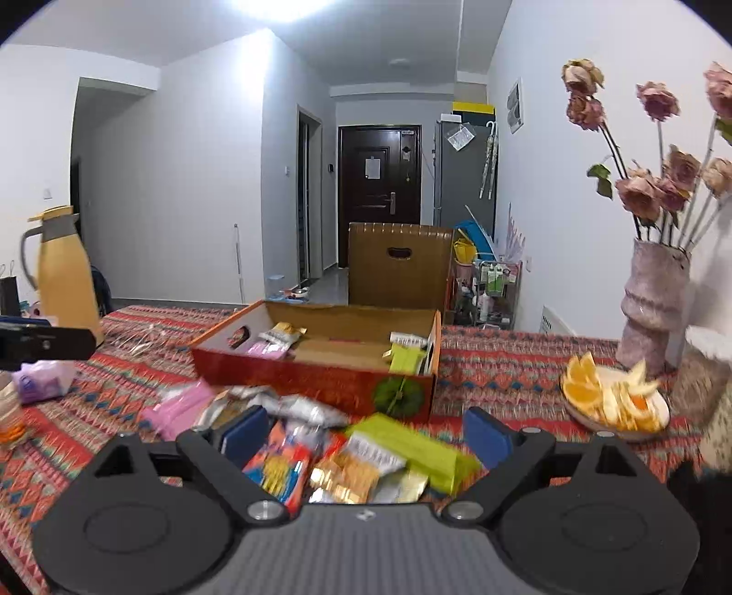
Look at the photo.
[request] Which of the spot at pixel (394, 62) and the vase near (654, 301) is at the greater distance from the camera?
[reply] The spot at pixel (394, 62) sits farther back.
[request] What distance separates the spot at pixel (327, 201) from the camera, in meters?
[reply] The camera is 4.402 meters from the spot at pixel (327, 201).
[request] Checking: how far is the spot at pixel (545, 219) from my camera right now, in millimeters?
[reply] Depth: 1451 millimeters.
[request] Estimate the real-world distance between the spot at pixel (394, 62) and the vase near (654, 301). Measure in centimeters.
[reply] Just about 397.6 centimeters.
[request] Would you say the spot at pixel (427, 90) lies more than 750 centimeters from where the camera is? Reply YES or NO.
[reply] NO
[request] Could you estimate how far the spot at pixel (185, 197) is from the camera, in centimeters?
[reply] About 273.4 centimeters.
